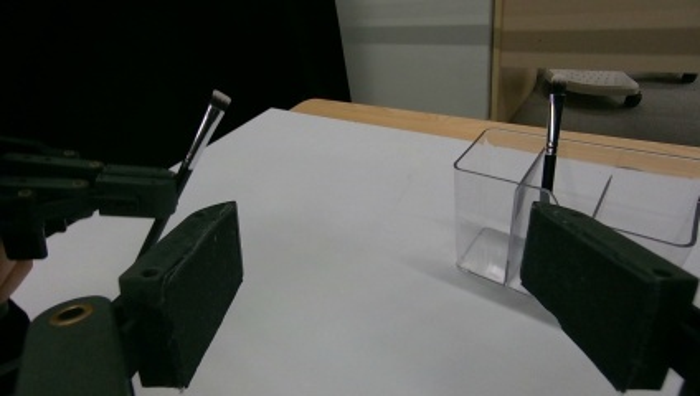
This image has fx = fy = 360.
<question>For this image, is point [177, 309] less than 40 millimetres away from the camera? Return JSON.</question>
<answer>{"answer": false}</answer>
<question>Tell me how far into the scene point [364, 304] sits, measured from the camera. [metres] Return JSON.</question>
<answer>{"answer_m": 0.287}</answer>
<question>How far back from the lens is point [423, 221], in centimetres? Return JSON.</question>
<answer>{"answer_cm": 35.0}</answer>
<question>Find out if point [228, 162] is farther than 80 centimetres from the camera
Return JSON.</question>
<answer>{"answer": false}</answer>
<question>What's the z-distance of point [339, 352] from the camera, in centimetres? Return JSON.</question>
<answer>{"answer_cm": 25.8}</answer>
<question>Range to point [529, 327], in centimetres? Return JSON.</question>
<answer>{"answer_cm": 24.5}</answer>
